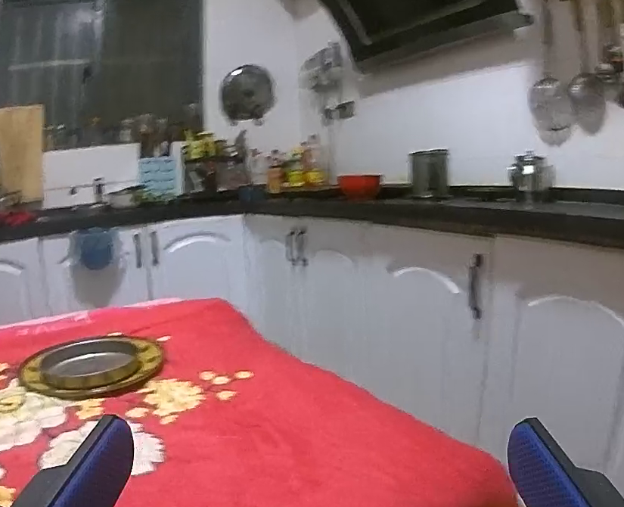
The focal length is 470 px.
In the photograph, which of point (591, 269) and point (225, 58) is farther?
point (225, 58)

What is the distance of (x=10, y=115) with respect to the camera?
1.81 meters

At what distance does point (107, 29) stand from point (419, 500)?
102.93 inches

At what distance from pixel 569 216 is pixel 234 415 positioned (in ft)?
1.93

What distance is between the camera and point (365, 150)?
2.06m

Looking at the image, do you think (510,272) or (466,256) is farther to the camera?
(466,256)

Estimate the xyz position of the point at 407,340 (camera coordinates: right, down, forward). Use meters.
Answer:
(0.229, 0.207, 1.088)

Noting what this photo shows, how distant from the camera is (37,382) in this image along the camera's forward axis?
1.549 ft

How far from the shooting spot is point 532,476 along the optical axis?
0.09 meters

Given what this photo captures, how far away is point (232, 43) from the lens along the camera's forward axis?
7.762ft

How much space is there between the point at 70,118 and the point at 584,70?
7.398ft

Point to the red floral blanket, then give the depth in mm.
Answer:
(249, 479), 327 mm

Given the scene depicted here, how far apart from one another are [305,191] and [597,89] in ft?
3.35

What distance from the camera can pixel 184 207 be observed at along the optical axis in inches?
70.13

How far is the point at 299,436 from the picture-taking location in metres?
0.39

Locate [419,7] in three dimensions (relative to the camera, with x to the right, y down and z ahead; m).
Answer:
(0.383, -0.904, 1.497)

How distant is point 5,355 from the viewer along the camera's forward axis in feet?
1.81

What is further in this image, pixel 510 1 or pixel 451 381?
pixel 510 1
